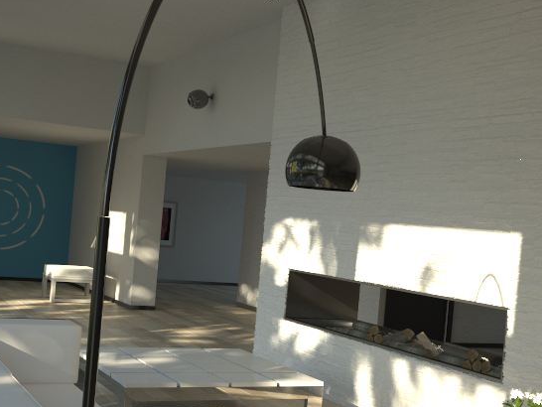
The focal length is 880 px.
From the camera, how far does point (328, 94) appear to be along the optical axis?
6.67 meters

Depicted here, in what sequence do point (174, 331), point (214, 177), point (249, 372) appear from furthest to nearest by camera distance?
point (214, 177) → point (174, 331) → point (249, 372)

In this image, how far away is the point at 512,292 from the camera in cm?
466

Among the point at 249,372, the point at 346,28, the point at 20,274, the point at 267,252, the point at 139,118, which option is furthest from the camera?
the point at 20,274

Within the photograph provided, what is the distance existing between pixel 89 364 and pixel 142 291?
950 centimetres

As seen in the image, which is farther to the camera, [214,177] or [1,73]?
[214,177]

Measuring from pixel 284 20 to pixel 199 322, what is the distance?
423 cm

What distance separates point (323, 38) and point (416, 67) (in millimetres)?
1324

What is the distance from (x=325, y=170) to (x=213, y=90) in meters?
6.15

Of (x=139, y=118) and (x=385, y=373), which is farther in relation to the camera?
(x=139, y=118)

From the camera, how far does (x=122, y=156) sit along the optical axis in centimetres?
1191

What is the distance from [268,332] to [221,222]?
9390 mm

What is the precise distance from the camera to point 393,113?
19.2 feet

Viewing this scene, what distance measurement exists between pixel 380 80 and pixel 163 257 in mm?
10503

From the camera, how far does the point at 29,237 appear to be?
13.9 metres

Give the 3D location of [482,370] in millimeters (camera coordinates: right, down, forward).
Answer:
(1313, 1036, 5392)

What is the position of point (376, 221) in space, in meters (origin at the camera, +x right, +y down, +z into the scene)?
(0.71, 0.12, 5.91)

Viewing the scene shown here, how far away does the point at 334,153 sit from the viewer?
3.18 metres

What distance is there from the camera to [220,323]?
1043 centimetres

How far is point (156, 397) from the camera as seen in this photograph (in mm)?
4770

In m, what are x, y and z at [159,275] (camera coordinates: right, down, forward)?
(-2.03, 1.31, 15.99)

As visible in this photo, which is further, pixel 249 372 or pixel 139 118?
pixel 139 118

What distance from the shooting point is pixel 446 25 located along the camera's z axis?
5413 mm
